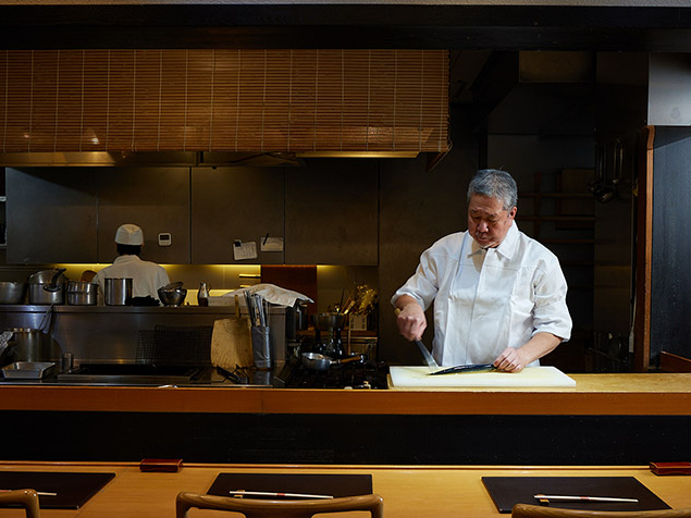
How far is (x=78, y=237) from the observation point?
625cm

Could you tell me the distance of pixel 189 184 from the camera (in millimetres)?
6231

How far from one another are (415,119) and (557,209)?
2.86 m

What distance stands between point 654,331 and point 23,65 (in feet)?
11.1

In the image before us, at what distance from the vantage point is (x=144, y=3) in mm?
2109

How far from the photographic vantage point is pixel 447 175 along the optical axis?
608 cm

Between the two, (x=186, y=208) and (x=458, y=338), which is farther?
(x=186, y=208)

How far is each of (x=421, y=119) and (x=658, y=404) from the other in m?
1.77

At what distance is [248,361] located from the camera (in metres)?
4.07

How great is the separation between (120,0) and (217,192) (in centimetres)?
413

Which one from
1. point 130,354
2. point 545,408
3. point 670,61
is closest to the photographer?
point 545,408

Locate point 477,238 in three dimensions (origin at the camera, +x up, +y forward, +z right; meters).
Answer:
(0.08, 2.92, 0.56)

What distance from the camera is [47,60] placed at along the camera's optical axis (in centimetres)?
349

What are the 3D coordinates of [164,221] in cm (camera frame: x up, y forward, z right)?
(34, 623, -164)

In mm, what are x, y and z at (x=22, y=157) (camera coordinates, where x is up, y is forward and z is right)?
(786, 5361, -2506)

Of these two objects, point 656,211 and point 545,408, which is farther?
point 656,211

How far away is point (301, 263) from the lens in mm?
6156

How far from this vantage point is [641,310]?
10.8ft

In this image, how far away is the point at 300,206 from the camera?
617 centimetres

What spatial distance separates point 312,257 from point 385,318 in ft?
2.82

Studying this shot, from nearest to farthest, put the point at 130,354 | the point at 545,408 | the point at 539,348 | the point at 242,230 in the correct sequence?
the point at 545,408
the point at 539,348
the point at 130,354
the point at 242,230

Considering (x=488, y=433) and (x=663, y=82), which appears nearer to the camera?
(x=488, y=433)

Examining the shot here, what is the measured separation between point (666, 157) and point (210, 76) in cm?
226
